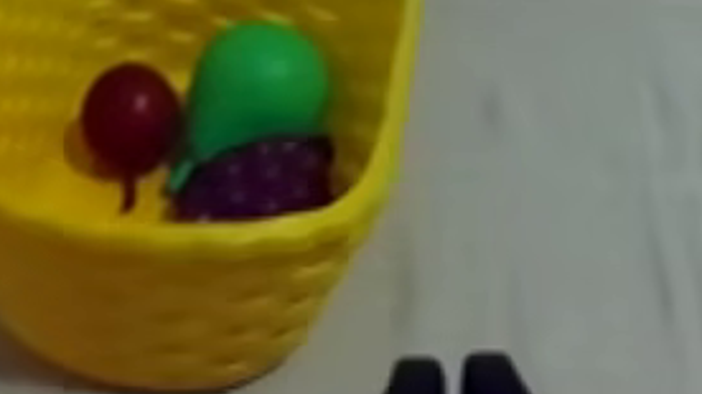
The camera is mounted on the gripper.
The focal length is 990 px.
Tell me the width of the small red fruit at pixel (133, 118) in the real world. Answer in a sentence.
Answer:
The breadth of the small red fruit at pixel (133, 118) is about 4.8 centimeters.
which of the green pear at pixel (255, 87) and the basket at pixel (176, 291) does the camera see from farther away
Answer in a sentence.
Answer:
Comparing how far the green pear at pixel (255, 87) and the basket at pixel (176, 291) are from the camera, the farther is the green pear.
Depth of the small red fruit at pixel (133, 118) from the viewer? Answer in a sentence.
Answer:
Along the camera's viewing axis, the small red fruit at pixel (133, 118) is 42.2 centimeters out.
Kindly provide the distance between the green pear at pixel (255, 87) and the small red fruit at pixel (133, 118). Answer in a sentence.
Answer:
A string stretched from the green pear at pixel (255, 87) to the small red fruit at pixel (133, 118) would measure 5.6 centimeters.
